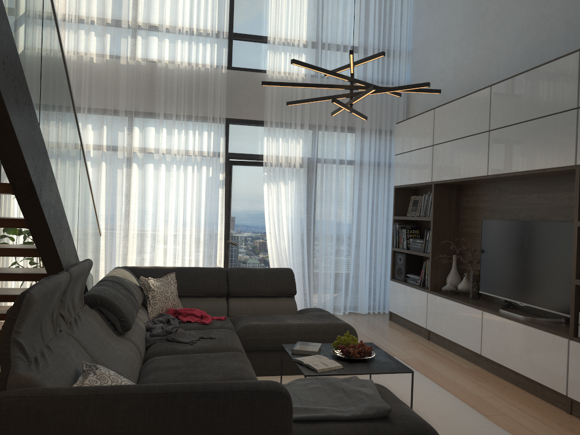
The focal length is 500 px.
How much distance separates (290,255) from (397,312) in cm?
148

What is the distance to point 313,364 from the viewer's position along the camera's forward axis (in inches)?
122

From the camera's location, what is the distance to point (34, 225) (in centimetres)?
255

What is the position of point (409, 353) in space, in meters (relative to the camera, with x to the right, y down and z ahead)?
(1.15, 1.30, 4.81)

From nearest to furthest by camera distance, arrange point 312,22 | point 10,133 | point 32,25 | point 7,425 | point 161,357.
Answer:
1. point 7,425
2. point 10,133
3. point 32,25
4. point 161,357
5. point 312,22

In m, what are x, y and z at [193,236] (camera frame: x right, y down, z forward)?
(-1.21, 0.24, 6.28)

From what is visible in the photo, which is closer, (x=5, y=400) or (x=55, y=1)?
(x=5, y=400)

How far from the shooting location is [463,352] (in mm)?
4706

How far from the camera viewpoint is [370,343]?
377cm

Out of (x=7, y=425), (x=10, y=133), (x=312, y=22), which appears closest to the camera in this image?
(x=7, y=425)

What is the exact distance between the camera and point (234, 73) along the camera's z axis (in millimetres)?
6388

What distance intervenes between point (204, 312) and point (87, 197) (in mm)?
1288

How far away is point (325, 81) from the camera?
6443 millimetres

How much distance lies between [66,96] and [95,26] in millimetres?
3267

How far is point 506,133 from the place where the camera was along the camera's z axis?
4148mm

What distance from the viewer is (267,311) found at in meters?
4.58

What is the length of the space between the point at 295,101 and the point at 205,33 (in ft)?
10.1

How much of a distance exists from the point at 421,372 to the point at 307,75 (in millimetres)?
3892

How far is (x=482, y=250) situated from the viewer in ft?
15.6

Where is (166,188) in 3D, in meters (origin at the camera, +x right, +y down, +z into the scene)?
(-1.48, -0.34, 6.05)

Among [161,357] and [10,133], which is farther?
[161,357]

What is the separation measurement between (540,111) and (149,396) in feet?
11.2

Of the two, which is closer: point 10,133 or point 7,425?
point 7,425
